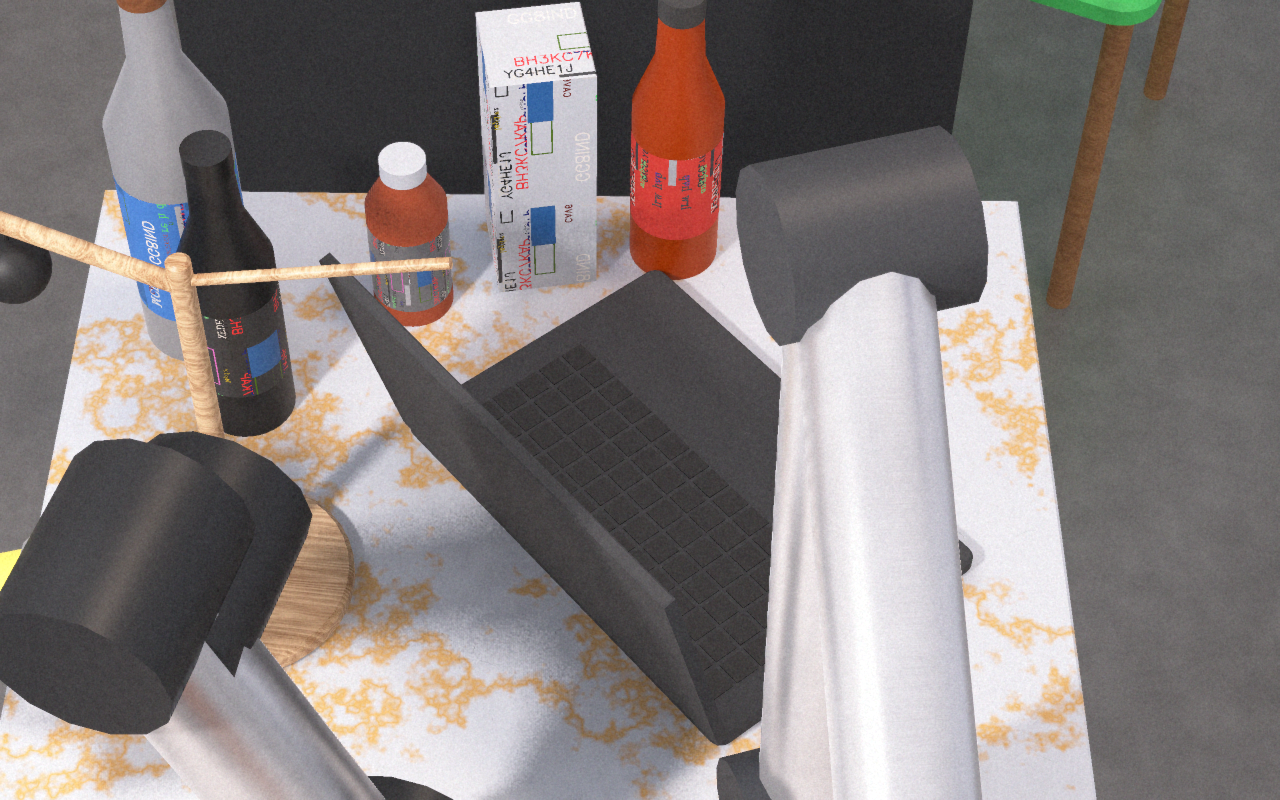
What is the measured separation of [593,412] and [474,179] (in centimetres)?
64.8

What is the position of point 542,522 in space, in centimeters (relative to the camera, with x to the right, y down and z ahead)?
(-5.5, 7.0, 137.1)

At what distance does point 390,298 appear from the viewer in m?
1.595

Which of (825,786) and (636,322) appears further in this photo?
(636,322)

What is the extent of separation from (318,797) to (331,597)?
0.333 m

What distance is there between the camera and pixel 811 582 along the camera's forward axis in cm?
108.0

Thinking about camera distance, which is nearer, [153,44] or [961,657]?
[961,657]

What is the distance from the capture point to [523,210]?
5.166ft

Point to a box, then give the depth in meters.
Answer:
(539, 144), 1.530 meters

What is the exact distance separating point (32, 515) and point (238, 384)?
1.133 meters

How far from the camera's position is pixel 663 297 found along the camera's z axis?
1617 mm

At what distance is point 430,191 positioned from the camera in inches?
60.72

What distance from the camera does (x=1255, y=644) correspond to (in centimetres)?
248.4

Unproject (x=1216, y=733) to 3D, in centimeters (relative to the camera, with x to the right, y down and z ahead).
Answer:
(57.7, 33.4, 241.6)

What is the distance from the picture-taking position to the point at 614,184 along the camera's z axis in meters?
2.160

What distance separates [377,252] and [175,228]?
0.140 meters

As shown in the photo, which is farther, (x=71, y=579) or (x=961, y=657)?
(x=71, y=579)

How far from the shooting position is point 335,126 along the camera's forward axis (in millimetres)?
2105
